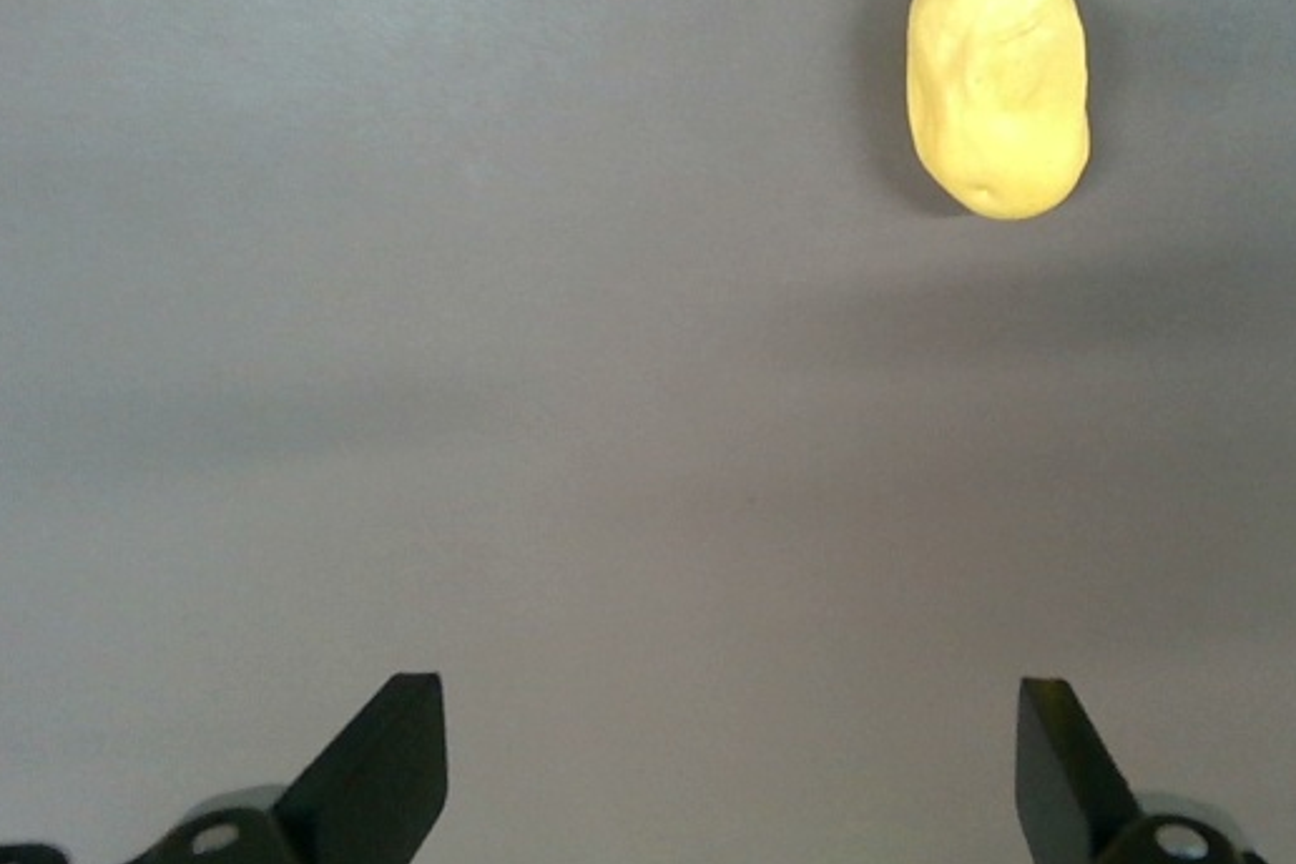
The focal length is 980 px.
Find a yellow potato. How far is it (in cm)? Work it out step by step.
Pixel: (995, 28)
Edges: (907, 84), (1085, 77)
Size in pixels = √((1085 − 907)² + (84 − 77)²) = 178 px
Physical size ≈ 5.6 cm
Depth = focal length × physical size ÷ size in pixels = 980 × 5.6 ÷ 178 = 30.8 cm
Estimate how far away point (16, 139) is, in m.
0.367
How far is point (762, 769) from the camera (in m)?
0.459
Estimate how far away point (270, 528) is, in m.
0.422
